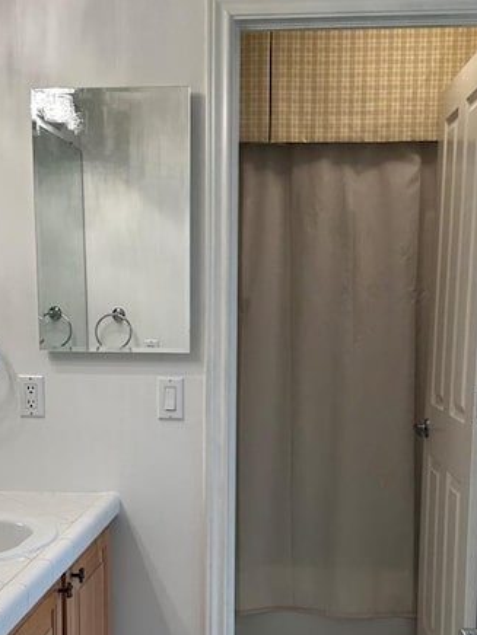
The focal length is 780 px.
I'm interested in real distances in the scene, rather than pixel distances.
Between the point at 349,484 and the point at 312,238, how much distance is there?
951 mm

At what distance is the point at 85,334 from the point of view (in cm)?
213

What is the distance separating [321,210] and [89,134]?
3.60 feet

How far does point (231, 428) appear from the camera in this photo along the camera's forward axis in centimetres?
213

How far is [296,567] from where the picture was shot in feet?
9.79

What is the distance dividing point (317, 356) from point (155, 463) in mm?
1045

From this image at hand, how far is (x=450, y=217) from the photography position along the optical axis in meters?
2.60

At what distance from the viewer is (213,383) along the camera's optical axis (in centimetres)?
210

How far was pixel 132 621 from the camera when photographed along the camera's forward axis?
7.01 ft

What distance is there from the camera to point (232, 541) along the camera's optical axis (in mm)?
2151

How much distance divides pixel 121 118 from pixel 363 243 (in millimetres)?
1165

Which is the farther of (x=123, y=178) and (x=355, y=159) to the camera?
(x=355, y=159)

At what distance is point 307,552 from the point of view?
2987 mm

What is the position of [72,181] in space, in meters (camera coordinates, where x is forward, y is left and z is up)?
(2.15, 0.45, 0.36)

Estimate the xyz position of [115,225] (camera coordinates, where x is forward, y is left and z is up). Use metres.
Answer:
(2.14, 0.33, 0.24)

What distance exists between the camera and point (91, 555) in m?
1.92

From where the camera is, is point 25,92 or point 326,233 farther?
point 326,233

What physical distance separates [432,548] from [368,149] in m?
1.46

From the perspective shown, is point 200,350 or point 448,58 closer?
point 200,350

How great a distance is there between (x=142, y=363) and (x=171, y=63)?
30.9 inches

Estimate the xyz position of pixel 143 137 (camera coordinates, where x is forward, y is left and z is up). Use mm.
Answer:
(2124, 249, 463)
